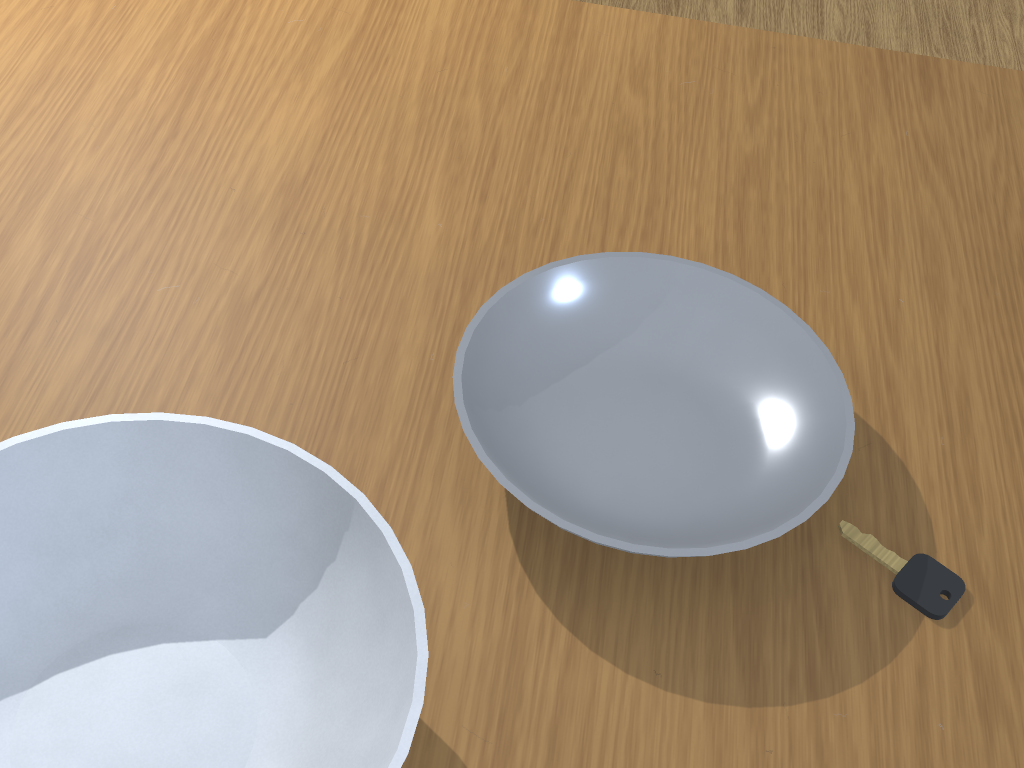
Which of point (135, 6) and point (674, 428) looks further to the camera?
point (135, 6)

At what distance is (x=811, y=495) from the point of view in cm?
42.0

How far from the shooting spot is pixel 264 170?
1.791ft

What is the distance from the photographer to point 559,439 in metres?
0.45

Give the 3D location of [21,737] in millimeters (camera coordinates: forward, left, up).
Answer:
(362, 141, -102)

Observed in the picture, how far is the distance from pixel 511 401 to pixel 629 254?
0.256ft

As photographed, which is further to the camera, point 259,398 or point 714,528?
point 259,398

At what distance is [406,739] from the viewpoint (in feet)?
1.07

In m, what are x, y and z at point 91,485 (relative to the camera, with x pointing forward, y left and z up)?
(0.392, 0.131, -0.032)

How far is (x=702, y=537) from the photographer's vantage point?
42.0 cm

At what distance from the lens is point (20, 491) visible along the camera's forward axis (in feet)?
1.26

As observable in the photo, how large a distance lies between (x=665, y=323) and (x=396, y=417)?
0.11 meters

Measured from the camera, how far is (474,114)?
58.6 cm

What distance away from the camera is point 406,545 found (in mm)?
423

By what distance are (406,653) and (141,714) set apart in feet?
0.28

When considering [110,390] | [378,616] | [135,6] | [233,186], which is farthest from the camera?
[135,6]

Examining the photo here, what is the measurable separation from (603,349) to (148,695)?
0.21 meters
